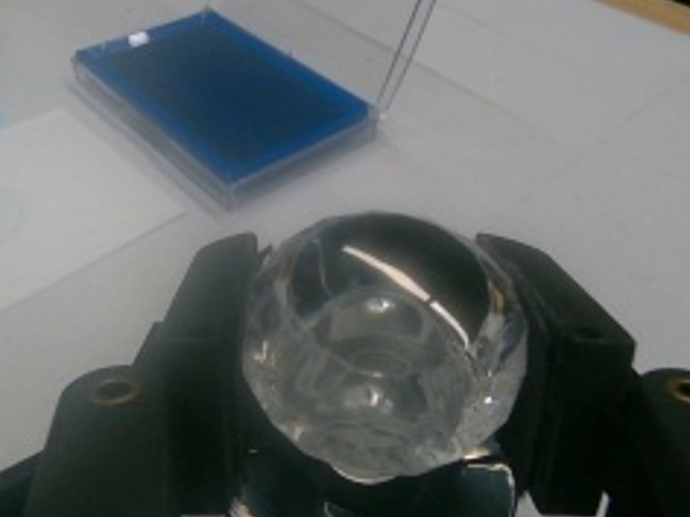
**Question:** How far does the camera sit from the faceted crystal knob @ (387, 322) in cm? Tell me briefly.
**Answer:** I'd estimate 8.2 centimetres.

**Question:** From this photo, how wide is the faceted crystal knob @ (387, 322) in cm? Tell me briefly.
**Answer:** Just about 3.6 centimetres.

